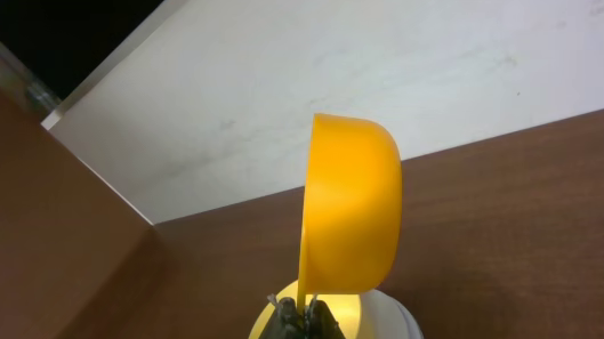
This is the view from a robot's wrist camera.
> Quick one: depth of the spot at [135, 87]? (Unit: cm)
Approx. 72.3 cm.
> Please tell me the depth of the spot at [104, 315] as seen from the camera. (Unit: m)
Approx. 0.777 m.
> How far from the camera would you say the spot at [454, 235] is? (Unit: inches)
Approx. 16.1 in.
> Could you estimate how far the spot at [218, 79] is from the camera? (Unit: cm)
Approx. 62.6 cm.
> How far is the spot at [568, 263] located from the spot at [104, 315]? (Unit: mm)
Approx. 831 mm.
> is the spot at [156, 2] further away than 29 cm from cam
Yes.
